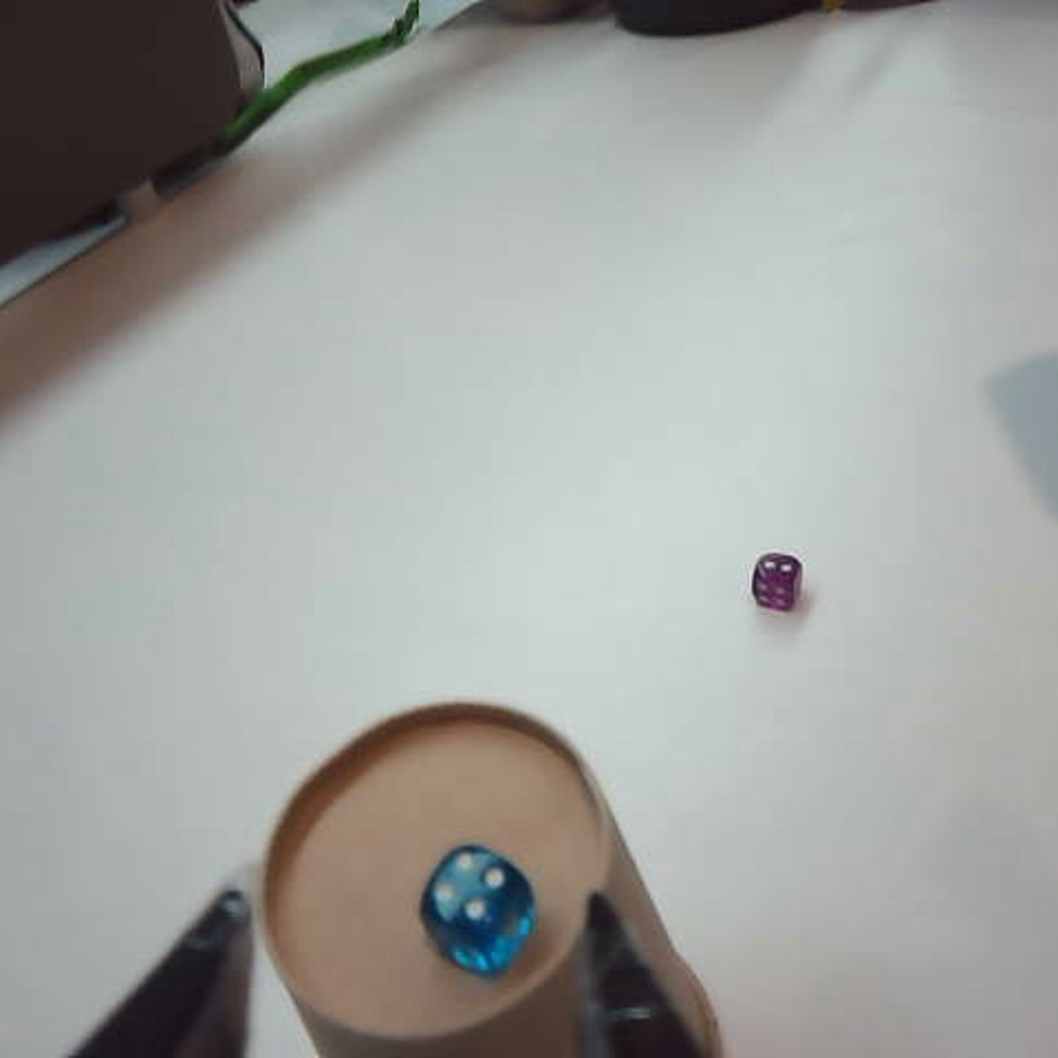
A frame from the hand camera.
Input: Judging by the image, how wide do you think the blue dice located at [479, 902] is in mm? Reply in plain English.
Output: Somewhere near 15 mm.
